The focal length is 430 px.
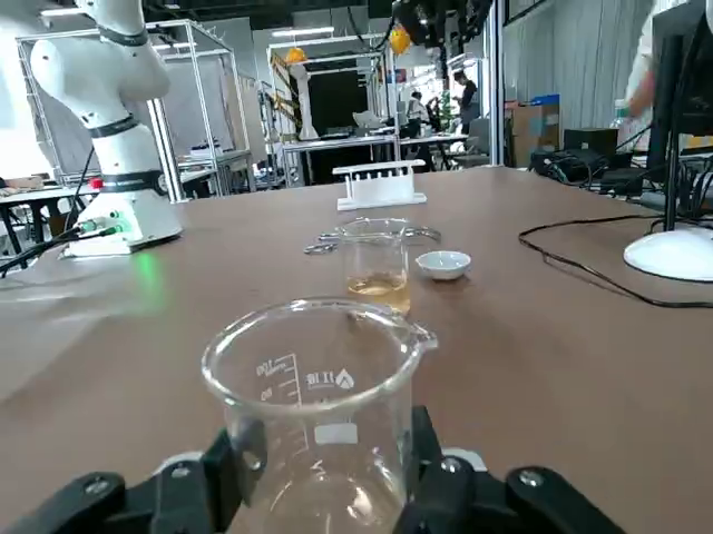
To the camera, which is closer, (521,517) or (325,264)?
(521,517)

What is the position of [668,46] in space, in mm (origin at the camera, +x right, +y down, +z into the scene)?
(757, -544, 1045)

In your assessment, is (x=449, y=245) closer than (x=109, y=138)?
Yes

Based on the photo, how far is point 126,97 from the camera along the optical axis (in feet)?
2.663

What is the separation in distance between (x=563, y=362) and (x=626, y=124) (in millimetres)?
1359

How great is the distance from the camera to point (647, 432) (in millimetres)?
271

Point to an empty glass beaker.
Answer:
(316, 391)

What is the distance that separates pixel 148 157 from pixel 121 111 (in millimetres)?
96

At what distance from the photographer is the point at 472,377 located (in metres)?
0.347

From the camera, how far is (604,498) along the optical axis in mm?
230

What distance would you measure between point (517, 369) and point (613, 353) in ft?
0.277

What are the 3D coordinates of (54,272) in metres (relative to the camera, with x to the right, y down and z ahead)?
(-0.555, 0.006, 0.781)

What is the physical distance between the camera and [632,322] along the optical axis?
1.330ft

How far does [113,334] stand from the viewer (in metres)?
0.495

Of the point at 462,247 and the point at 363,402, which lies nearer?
the point at 363,402

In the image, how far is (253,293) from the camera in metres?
0.581

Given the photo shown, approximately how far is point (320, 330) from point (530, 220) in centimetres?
72.7

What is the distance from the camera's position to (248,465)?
114mm
